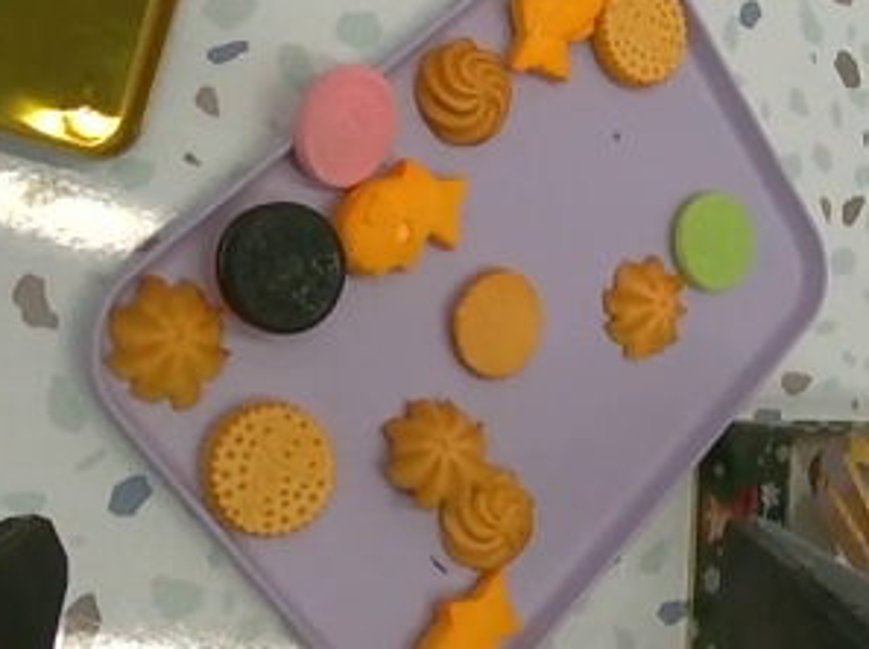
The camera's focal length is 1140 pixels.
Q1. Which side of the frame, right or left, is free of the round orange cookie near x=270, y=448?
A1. right

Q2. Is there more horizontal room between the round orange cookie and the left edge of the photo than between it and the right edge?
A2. no

